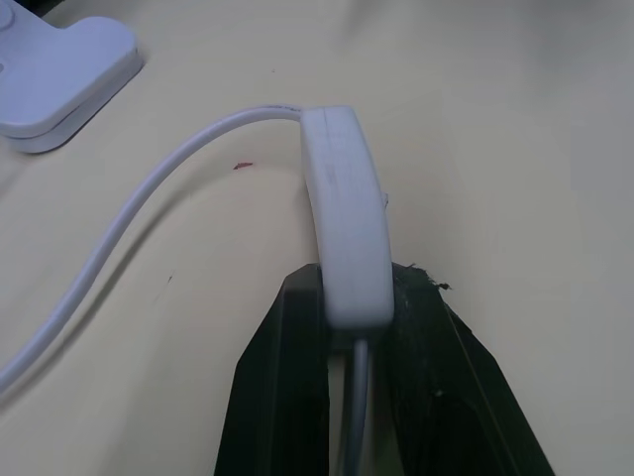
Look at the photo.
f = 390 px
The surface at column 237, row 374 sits 66 millimetres from the camera.
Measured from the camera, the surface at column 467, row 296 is 98 millimetres away.
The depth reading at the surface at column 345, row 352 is 87 millimetres.
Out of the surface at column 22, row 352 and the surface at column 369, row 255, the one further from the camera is the surface at column 22, row 352.
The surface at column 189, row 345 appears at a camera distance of 99 millimetres.
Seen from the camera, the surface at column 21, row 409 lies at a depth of 95 millimetres.
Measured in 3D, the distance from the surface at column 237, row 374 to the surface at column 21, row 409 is 68 millimetres.
